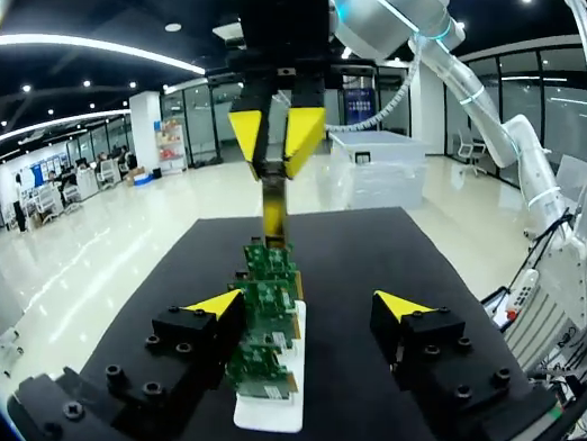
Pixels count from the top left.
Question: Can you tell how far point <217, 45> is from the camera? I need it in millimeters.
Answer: 3419

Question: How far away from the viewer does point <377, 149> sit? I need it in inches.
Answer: 87.5

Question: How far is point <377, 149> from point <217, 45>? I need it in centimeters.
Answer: 367.2

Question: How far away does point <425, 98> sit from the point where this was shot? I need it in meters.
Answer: 4.214

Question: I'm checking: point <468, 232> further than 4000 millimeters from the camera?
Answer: Nope

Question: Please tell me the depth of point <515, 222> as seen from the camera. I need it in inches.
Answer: 74.8

